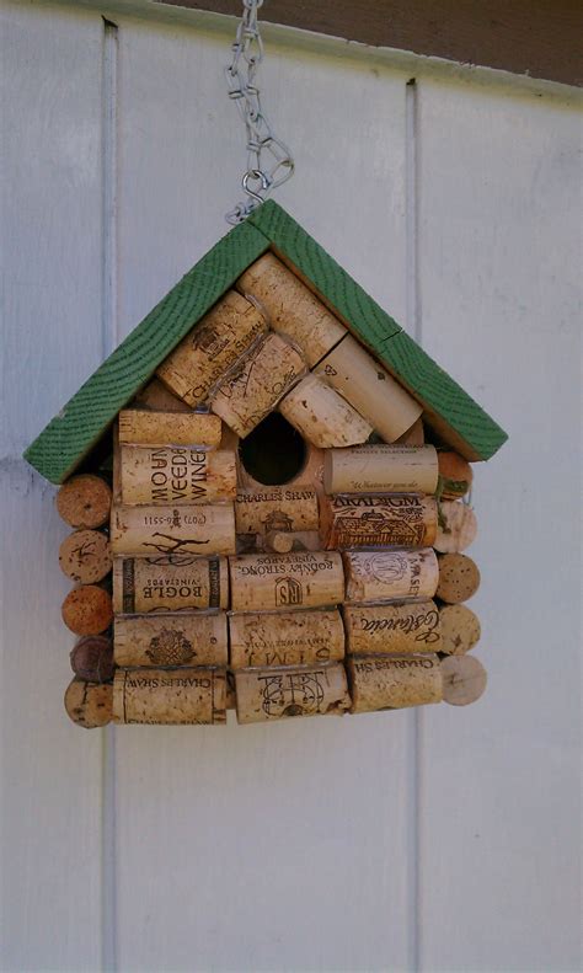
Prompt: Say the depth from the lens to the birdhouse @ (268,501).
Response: Close to 47.1 cm.

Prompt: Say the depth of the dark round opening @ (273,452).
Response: Close to 53.0 cm.

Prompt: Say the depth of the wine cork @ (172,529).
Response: Close to 45.9 cm.

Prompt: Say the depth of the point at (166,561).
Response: Close to 46.0 cm.

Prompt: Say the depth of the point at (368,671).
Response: Close to 46.9 cm.

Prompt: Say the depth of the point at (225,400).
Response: Close to 46.0 cm.

